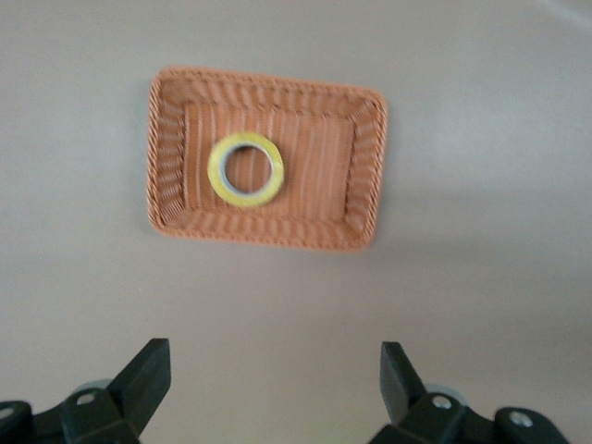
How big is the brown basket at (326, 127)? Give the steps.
Real size ≈ 34.5 cm
Opposite edges: (148, 148), (381, 169)
Size in the image = √((381 - 148)² + (169 - 148)²) = 234 px
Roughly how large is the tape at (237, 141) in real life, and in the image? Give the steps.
Real size ≈ 11.8 cm
Opposite edges: (207, 169), (283, 169)
Size in the image = 283 - 207 = 76 px
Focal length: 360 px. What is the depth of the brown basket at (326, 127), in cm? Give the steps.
Depth = focal length × real size / size in the image = 360 × 34.5 / 234 = 53.1 cm
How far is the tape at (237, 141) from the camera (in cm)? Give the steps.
Depth = focal length × real size / size in the image = 360 × 11.8 / 76 = 55.9 cm
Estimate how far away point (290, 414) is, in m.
0.661
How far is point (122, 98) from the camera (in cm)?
56.0
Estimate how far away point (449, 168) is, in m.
0.604
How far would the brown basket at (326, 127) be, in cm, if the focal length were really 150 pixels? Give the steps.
Depth = focal length × real size / size in the image = 150 × 34.5 / 234 = 22.1 cm
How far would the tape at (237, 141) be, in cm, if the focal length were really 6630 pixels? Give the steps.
Depth = focal length × real size / size in the image = 6630 × 11.8 / 76 = 1029.4 cm
